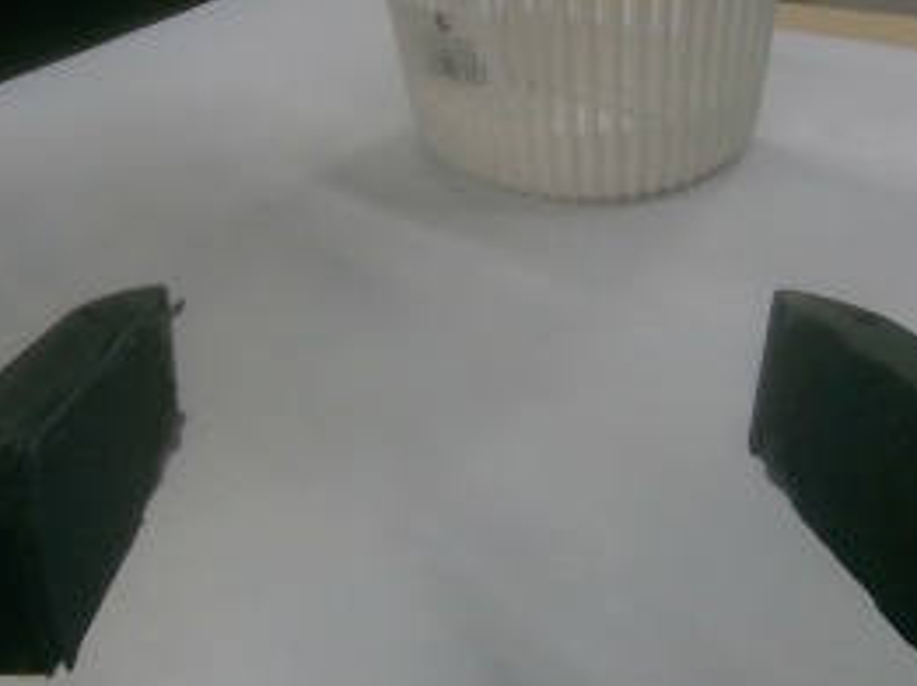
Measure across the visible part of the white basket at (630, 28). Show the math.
Physical span ≈ 13.4 cm
Edges: (397, 28), (771, 28)
Span in the image = 771 - 397 = 374 px
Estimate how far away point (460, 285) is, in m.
0.263
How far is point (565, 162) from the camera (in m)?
0.280
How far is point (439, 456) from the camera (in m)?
0.204
